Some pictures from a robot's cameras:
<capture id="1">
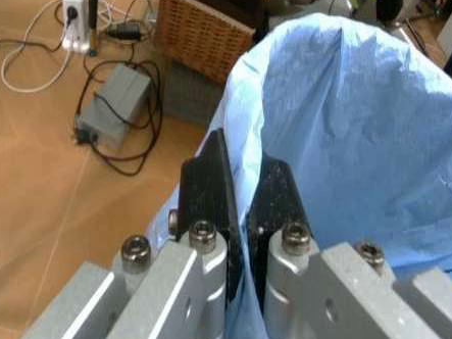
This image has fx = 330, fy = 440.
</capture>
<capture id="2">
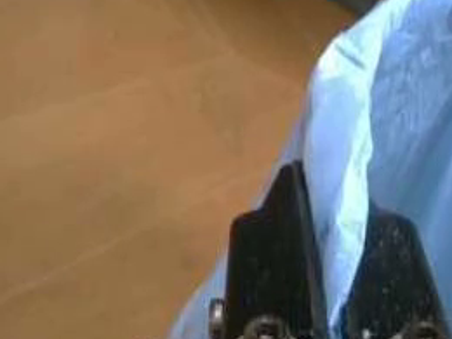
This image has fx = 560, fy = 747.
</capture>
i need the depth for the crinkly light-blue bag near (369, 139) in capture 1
roughly 20.8cm
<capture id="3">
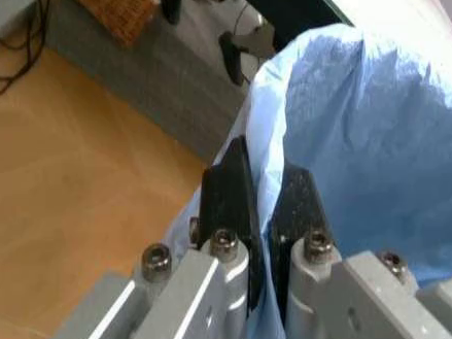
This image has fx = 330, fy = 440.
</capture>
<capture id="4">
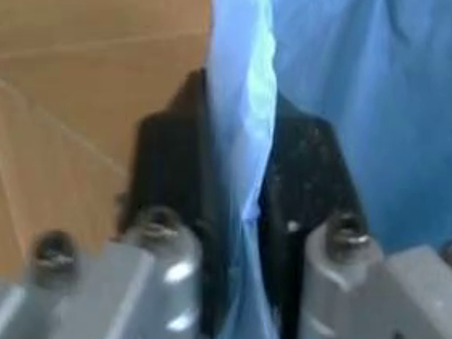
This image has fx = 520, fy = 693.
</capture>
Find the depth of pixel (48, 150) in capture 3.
roughly 85.6cm
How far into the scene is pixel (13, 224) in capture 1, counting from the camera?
roughly 77.5cm
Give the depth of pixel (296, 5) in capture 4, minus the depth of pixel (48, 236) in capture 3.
-62.0cm
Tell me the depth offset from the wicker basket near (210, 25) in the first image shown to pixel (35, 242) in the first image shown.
roughly -18.2cm
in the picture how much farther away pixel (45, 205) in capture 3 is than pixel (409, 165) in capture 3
roughly 59.5cm
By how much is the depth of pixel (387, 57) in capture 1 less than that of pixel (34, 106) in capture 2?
40.0cm
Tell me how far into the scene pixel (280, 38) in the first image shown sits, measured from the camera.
roughly 14.7cm
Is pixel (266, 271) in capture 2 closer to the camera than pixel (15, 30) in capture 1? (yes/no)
yes
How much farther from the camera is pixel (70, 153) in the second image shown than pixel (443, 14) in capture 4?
39.1cm
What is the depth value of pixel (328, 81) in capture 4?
roughly 18.7cm
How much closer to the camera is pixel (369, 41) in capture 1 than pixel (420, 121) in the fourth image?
2.7cm
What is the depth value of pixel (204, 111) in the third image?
roughly 114.1cm
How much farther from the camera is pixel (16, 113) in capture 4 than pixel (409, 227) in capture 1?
9.8cm
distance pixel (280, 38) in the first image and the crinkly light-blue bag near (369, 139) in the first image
roughly 9.3cm
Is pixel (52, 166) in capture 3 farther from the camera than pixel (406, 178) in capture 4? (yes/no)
yes
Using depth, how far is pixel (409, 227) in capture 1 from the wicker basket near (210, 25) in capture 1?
roughly 82.2cm
